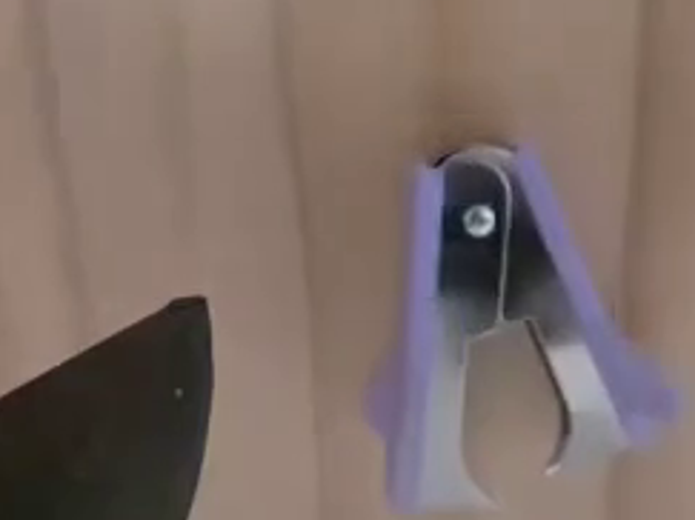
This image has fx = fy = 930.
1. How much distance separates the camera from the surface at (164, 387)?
9 centimetres.
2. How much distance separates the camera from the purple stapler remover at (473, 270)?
14 centimetres.
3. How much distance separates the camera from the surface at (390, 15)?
14 centimetres.
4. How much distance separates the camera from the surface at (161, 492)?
9 centimetres.
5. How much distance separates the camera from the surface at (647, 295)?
15 centimetres.
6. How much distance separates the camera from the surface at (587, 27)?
14 centimetres.
